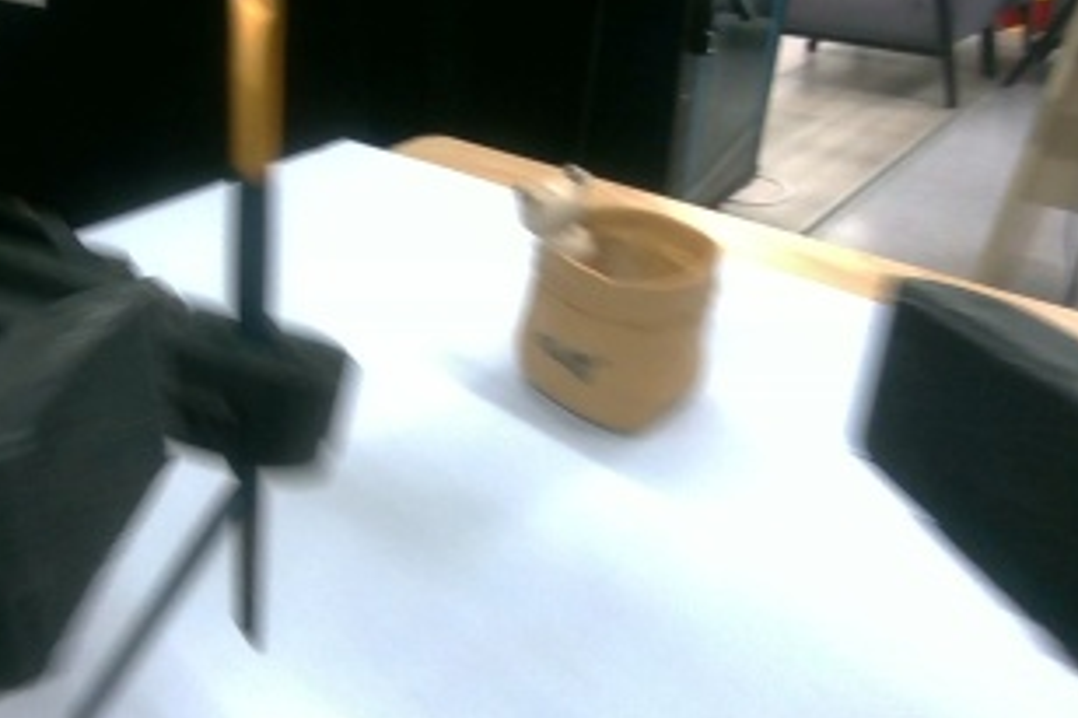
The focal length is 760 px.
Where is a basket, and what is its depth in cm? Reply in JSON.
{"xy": [617, 316], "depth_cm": 30.2}
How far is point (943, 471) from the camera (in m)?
0.081
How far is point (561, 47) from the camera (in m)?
1.433
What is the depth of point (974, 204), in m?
2.172
